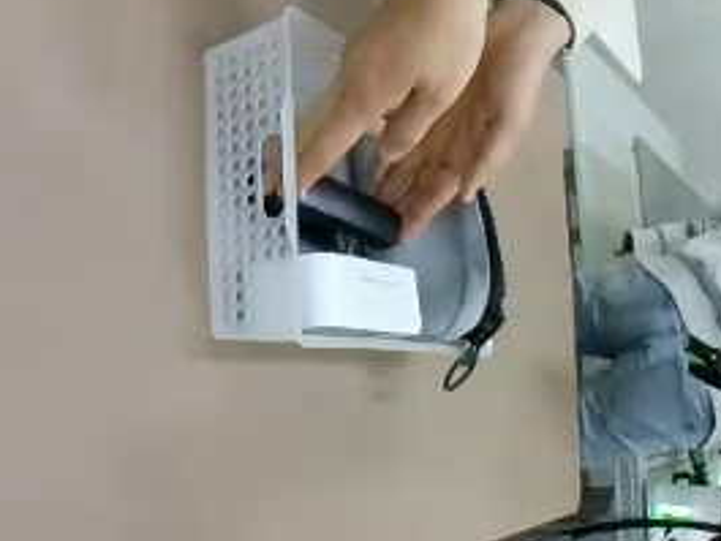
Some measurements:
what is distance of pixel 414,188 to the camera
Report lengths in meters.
0.709 m
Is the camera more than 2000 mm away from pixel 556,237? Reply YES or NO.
NO
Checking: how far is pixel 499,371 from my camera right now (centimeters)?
100.6 cm
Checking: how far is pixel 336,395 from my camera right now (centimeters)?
73.7 cm
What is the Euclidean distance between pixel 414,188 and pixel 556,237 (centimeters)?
52.8 cm
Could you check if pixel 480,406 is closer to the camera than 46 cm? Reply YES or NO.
NO
